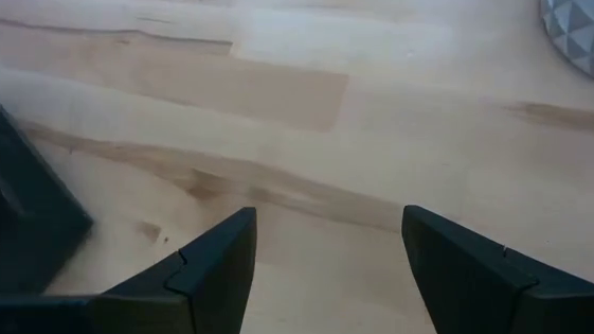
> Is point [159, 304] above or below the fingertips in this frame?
below
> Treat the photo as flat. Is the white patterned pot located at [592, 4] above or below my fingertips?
above
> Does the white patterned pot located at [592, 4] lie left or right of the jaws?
right
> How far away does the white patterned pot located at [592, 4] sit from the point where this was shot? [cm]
16.1
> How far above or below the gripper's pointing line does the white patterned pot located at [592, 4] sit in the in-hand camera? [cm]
up by 7.0
